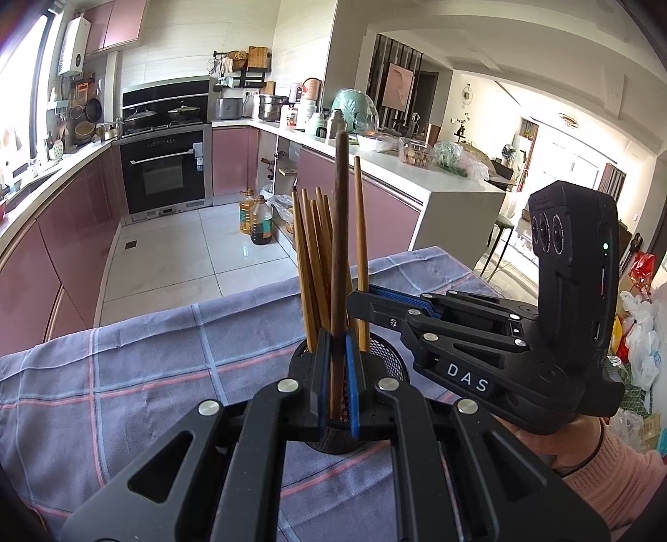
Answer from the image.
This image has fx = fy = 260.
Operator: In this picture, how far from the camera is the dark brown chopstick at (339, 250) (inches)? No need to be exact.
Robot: 4
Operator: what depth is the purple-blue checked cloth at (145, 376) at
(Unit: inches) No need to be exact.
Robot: 9
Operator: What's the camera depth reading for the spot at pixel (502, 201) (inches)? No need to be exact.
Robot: 38
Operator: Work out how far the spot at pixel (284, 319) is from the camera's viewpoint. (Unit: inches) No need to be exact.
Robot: 13
